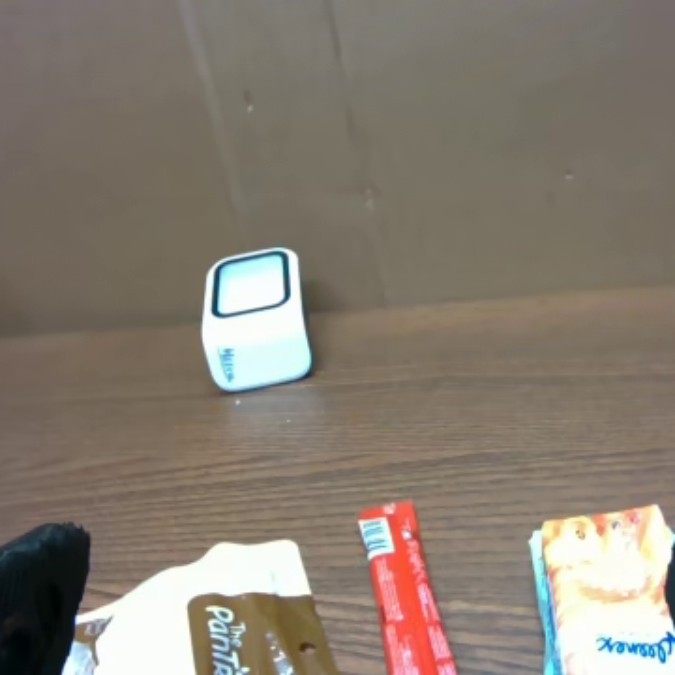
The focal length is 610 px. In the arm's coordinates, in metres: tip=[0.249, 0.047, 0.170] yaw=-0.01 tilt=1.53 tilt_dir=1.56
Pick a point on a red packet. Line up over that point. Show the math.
Red packet: at (411, 621)
Where the gripper would land: below the picture
Gap right in the picture ~ -0.016 m
Gap up in the picture ~ 0.124 m
Picture right, in the arm's axes = (cos(yaw), sin(yaw)) = (cos(-0.01), sin(-0.01)) = (1.000, -0.010)
Picture up, in the arm's axes = (-sin(yaw), cos(yaw)) = (0.010, 1.000)
Move = gap right * picture right + gap up * picture up = -0.016 * (1.000, -0.010) + 0.124 * (0.010, 1.000) = (-0.015, 0.124) m
Target = tip + move = (0.249, 0.047) + (-0.015, 0.124) = (0.234, 0.171) m
Length of the move = sqrt((-0.015)**2 + 0.124**2) = 0.125 m
Lined up to begin with (within 0.02 m)? 0.125 >= 0.02, so no
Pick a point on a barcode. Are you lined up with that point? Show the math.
Barcode: at (374, 527)
Where the gripper would land: below the picture
Gap right in the picture ~ -0.035 m
Gap up in the picture ~ 0.188 m
Picture right, in the arm's axes = (cos(yaw), sin(yaw)) = (cos(-0.01), sin(-0.01)) = (1.000, -0.010)
Picture up, in the arm's axes = (-sin(yaw), cos(yaw)) = (0.010, 1.000)
Move = gap right * picture right + gap up * picture up = -0.035 * (1.000, -0.010) + 0.188 * (0.010, 1.000) = (-0.033, 0.188) m
Target = tip + move = (0.249, 0.047) + (-0.033, 0.188) = (0.216, 0.235) m
Length of the move = sqrt((-0.033)**2 + 0.188**2) = 0.191 m
Lined up (within 0.02 m)? 0.191 >= 0.02, so no
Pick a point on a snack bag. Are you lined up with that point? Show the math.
Snack bag: at (220, 617)
Where the gripper would land: below the picture
Gap right in the picture ~ -0.104 m
Gap up in the picture ~ 0.125 m
Picture right, in the arm's axes = (cos(yaw), sin(yaw)) = (cos(-0.01), sin(-0.01)) = (1.000, -0.010)
Picture up, in the arm's axes = (-sin(yaw), cos(yaw)) = (0.010, 1.000)
Move = gap right * picture right + gap up * picture up = -0.104 * (1.000, -0.010) + 0.125 * (0.010, 1.000) = (-0.103, 0.126) m
Target = tip + move = (0.249, 0.047) + (-0.103, 0.126) = (0.146, 0.173) m
Length of the move = sqrt((-0.103)**2 + 0.126**2) = 0.163 m
Lined up (within 0.02 m)? 0.163 >= 0.02, so no
